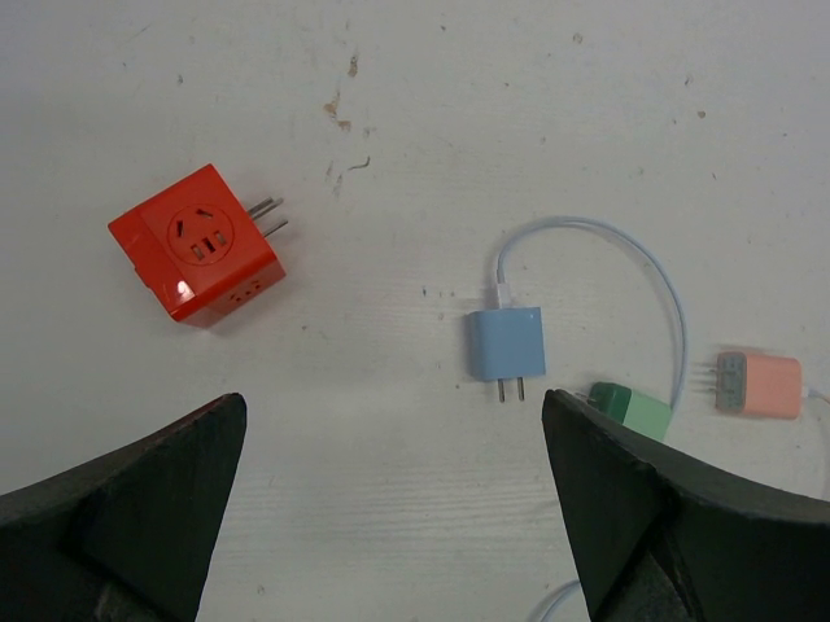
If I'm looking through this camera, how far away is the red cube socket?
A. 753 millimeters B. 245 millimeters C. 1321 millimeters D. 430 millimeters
B
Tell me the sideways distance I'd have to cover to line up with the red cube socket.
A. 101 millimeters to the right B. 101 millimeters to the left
B
